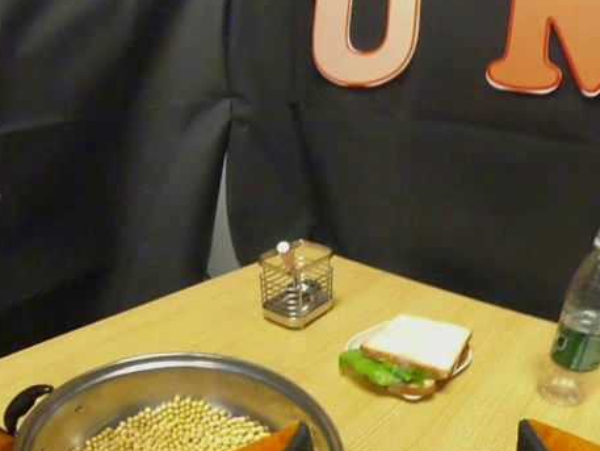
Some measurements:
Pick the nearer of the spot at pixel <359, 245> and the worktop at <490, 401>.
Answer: The worktop at <490, 401>
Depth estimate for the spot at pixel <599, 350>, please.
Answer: About 0.314m
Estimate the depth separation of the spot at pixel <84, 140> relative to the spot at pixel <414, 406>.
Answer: About 0.507m
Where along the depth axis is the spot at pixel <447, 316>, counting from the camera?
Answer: About 0.583m
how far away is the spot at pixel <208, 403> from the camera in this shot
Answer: About 0.375m
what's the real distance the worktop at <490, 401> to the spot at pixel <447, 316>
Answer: About 0.211m
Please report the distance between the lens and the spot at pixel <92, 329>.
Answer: About 0.646m
